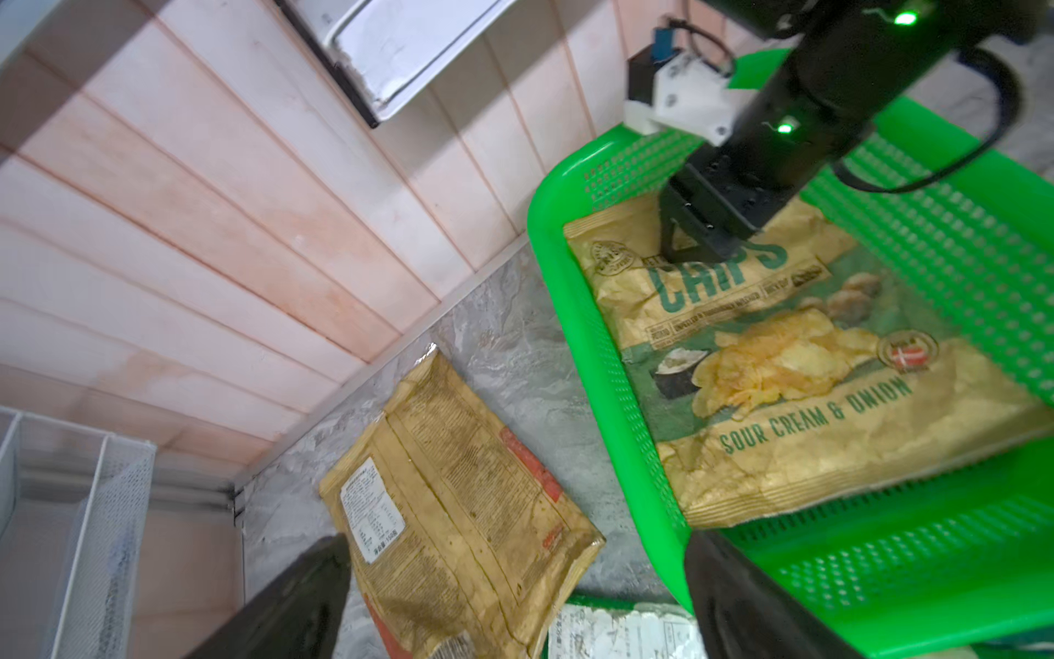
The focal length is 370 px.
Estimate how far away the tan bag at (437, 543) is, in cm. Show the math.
True size ≈ 19.5 cm
Edges: (369, 606), (534, 456)
Size in pixels = sqrt((534 - 369)^2 + (606 - 456)^2) = 223 px
Distance from the camera = focal length * true size / size in pixels = 370 * 19.5 / 223 = 32.4 cm
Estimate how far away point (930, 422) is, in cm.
20.7
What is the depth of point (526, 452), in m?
0.336
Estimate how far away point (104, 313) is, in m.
0.345
